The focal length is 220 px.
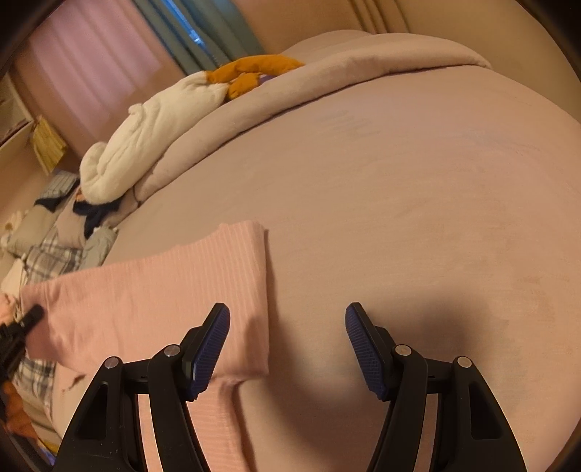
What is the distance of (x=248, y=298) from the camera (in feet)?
0.589

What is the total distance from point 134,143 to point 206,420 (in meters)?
0.616

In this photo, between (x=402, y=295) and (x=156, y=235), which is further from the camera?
(x=156, y=235)

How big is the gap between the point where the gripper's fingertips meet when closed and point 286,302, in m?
0.045

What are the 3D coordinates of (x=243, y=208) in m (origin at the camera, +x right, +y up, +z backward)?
(-0.060, 0.052, -0.280)

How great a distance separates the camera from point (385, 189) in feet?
0.631

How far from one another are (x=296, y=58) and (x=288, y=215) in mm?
771

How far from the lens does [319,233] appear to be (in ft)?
0.653

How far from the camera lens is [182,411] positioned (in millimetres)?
46

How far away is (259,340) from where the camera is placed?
0.513 feet

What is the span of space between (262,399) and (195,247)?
18.0cm

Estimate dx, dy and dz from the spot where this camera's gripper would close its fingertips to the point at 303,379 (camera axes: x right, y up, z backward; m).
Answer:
(0.008, -0.052, -0.004)

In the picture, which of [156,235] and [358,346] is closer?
[358,346]

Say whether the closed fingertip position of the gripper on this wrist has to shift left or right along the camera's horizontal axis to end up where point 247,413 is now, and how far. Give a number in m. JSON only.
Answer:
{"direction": "left", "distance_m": 0.033}

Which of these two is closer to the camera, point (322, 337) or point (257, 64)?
point (322, 337)

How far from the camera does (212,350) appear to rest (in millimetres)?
90

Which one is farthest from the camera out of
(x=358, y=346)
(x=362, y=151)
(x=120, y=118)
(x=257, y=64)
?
(x=120, y=118)

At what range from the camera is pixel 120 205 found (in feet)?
1.892

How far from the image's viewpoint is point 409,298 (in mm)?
132

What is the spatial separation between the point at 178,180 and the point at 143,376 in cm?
54.4

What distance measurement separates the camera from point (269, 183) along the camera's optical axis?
0.937ft

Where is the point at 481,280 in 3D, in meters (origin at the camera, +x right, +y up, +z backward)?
(0.130, -0.022, -0.109)

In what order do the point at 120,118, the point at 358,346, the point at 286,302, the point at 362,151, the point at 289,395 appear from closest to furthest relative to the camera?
the point at 358,346, the point at 289,395, the point at 286,302, the point at 362,151, the point at 120,118

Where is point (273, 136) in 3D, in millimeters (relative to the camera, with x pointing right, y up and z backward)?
(-30, 206, -375)

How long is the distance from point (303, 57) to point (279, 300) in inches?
32.63

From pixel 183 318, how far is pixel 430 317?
0.211 m

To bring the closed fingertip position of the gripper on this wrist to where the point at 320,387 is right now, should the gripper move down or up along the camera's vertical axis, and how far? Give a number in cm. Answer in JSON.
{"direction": "down", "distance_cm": 5.4}
